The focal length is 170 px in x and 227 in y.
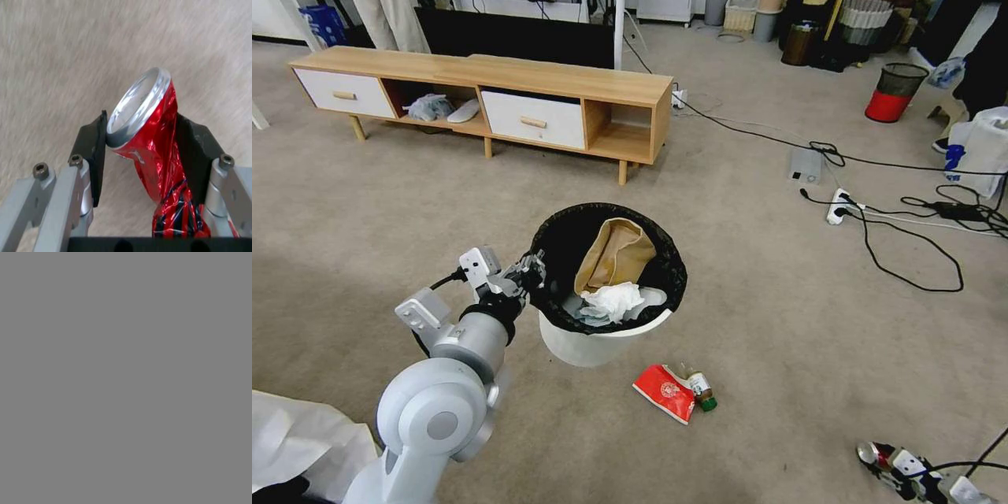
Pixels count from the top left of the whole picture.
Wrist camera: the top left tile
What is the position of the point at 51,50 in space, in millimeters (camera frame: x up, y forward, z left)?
(59, 176, 78)

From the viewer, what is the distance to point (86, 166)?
8.3 centimetres

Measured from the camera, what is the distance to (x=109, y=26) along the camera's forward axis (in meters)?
0.20

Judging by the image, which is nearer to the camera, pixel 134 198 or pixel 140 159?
pixel 140 159

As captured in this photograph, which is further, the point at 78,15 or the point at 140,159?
the point at 78,15

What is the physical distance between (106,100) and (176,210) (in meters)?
0.11

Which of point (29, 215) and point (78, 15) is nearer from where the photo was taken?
point (29, 215)

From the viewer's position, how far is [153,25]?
9.25 inches

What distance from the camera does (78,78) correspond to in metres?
0.18

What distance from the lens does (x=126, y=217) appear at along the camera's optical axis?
188mm

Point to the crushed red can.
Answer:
(153, 140)

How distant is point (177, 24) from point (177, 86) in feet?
0.24

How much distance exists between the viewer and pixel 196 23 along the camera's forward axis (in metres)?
0.27

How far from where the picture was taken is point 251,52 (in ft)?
1.06

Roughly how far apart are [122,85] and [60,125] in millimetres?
73

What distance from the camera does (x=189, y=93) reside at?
0.25 metres

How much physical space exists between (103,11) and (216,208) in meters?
0.19

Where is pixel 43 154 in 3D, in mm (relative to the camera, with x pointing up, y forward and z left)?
(-20, 159, 77)
